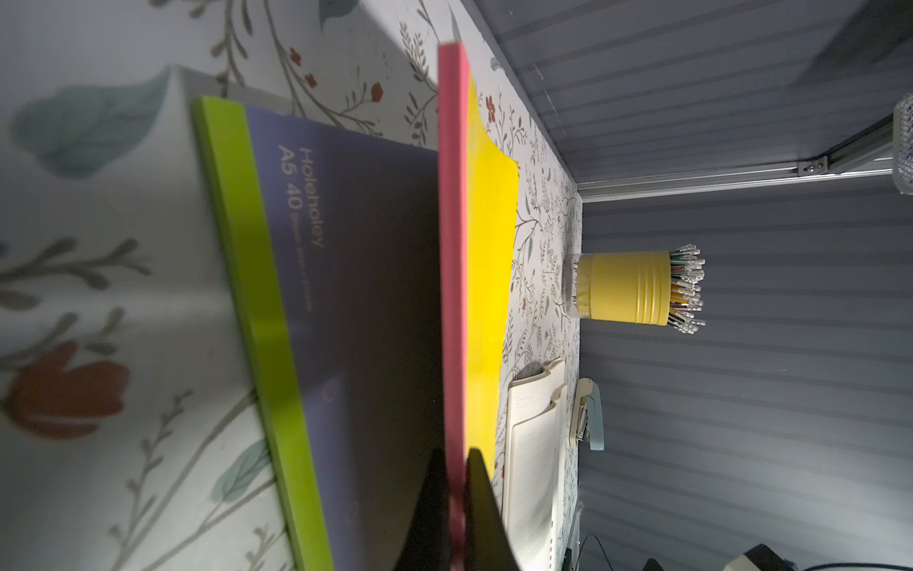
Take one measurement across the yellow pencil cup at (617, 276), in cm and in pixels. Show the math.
Actual size ≈ 10.4 cm
Opposite edges: (617, 253), (617, 320)
Size in pixels = 320 - 253 = 67 px
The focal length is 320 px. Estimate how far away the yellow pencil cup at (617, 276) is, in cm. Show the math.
Distance from the camera = focal length · actual size / size in pixels = 320 · 10.4 / 67 = 49.7 cm
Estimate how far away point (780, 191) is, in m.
0.668
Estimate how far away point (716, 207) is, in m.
0.717
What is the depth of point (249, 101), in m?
0.089
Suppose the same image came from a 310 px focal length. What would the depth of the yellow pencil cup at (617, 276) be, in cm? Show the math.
Distance from the camera = focal length · actual size / size in pixels = 310 · 10.4 / 67 = 48.1 cm
